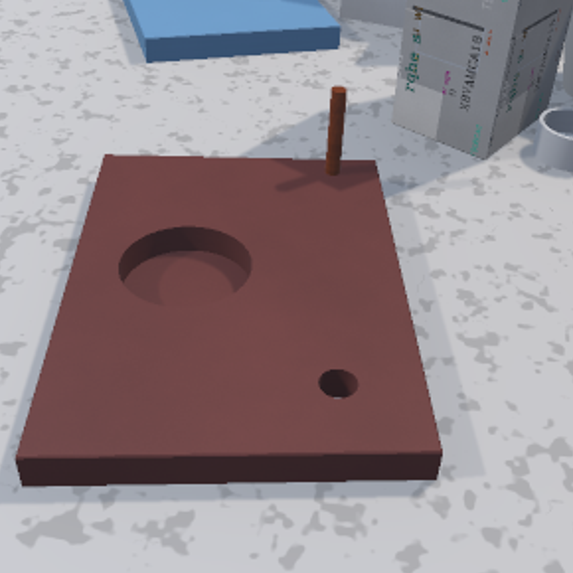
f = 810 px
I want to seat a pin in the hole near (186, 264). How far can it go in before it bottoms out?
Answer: 11 mm
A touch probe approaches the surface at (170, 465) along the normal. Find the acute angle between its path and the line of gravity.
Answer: 88°
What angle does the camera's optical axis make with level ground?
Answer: 39°
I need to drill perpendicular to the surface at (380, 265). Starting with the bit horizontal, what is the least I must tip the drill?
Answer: 90°
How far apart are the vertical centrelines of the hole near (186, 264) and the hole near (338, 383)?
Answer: 74 mm
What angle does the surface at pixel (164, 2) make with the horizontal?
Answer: 0°
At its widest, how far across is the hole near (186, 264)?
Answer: 46 mm
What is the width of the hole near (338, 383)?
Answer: 12 mm
